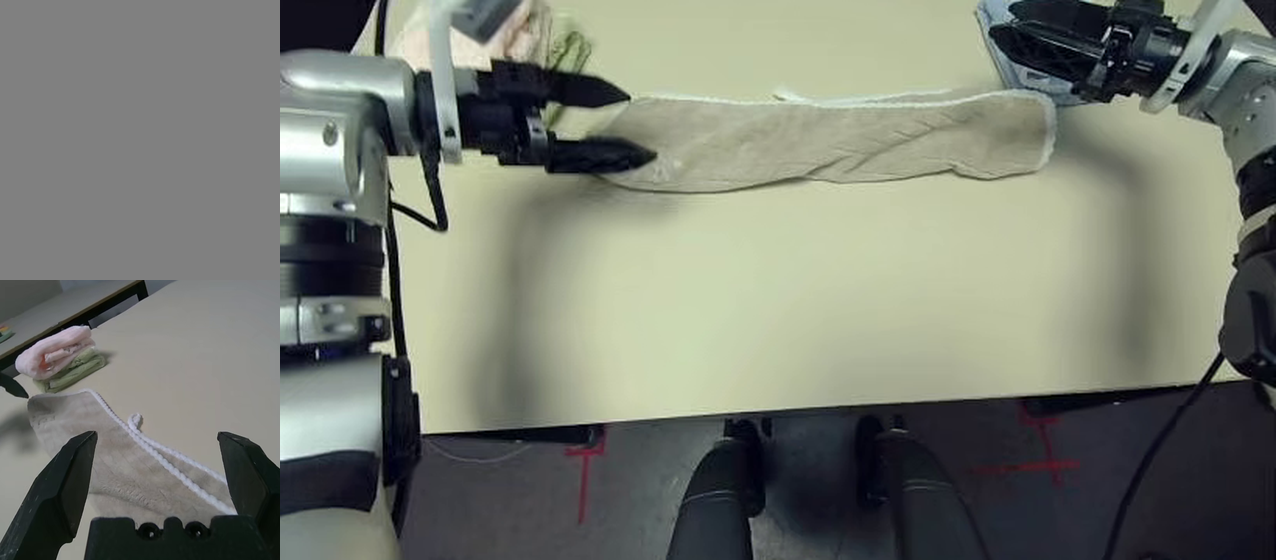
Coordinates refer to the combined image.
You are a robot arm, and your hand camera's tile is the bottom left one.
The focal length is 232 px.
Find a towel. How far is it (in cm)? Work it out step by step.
Position in the image: (124, 466)
Edge pixels: (94, 509), (147, 437)
Apparent size = √((147 - 94)² + (509 - 437)²) = 89 px
True size ≈ 11.7 cm
Depth = focal length · true size / apparent size = 232 · 11.7 / 89 = 30.5 cm
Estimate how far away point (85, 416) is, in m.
0.406
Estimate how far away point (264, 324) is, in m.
0.459
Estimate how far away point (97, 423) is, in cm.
37.8
